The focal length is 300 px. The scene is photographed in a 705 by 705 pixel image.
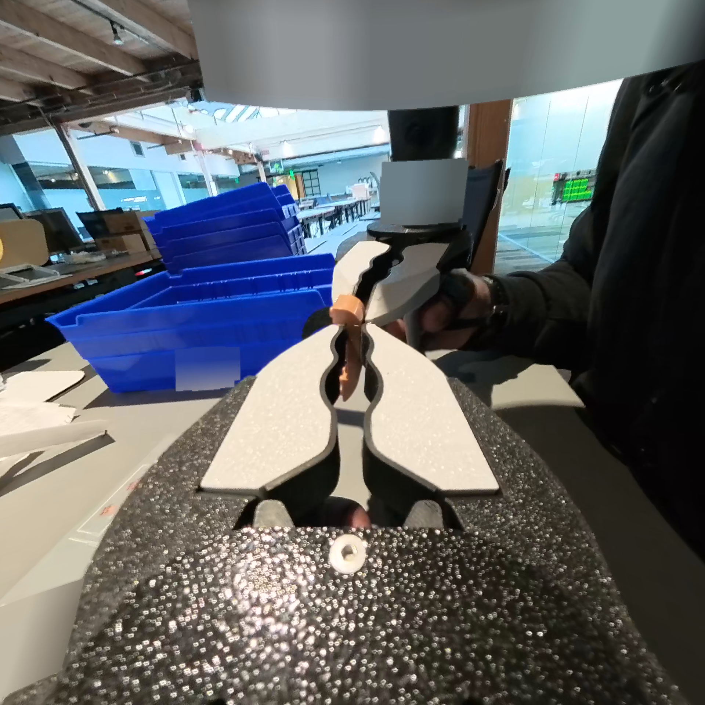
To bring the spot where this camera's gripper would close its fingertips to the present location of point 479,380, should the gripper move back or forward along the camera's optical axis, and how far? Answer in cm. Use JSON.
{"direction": "forward", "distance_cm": 15.4}

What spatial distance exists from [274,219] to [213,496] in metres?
0.642

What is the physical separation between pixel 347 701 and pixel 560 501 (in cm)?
5.2

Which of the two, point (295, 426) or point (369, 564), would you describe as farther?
point (295, 426)

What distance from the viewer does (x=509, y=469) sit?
67 mm

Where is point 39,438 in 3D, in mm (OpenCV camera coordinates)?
(-261, 71, 247)

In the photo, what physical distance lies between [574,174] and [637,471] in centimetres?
438.0

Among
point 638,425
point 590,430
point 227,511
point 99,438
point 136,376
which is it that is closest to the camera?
point 227,511

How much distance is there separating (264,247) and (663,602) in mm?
693

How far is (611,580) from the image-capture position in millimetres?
143

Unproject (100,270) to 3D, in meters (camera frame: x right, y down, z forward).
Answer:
(-1.376, -0.450, 1.615)

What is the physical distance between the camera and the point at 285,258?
0.462m

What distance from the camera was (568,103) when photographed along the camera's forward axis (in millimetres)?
3055

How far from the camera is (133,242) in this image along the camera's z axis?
2.188 metres

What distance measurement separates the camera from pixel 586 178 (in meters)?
3.293

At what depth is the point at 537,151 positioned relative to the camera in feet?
12.119

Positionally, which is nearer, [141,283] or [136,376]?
[136,376]

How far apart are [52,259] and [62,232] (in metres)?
0.227

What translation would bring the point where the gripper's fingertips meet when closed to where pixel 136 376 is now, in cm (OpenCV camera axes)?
(-24.6, 3.8, 19.6)

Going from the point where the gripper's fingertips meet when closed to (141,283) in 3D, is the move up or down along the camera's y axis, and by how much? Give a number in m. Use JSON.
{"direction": "up", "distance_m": 0.088}

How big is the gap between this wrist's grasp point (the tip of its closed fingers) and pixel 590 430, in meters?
0.212

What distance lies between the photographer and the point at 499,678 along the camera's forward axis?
0.038 meters

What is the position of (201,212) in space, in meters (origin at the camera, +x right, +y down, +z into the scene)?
(-0.311, -0.287, 0.607)

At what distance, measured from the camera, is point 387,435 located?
0.075 metres

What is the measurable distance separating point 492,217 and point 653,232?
1510 millimetres

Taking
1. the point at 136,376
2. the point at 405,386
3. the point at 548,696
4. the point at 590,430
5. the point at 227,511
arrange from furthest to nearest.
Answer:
the point at 136,376 → the point at 590,430 → the point at 405,386 → the point at 227,511 → the point at 548,696

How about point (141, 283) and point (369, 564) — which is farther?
point (141, 283)
